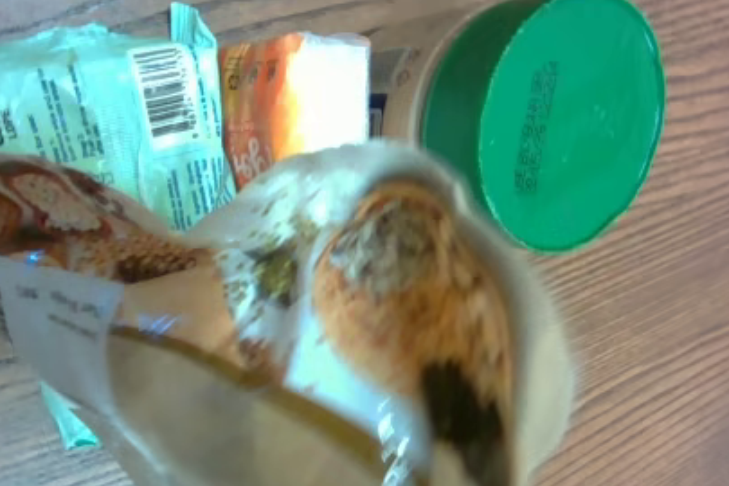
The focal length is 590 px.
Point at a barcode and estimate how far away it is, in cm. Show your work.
Location: (162, 63)
Opposite edges: (160, 48), (175, 142)
Apparent span = sqrt((175 - 160)^2 + (142 - 48)^2) = 95 px
Real span: about 2.4 cm
Depth = focal length * real span / apparent span = 590 * 2.4 / 95 = 14.9 cm
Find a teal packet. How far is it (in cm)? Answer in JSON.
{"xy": [90, 98], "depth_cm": 14.7}
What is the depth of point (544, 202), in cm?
15.5
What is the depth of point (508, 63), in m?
0.14
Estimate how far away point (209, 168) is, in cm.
16.6
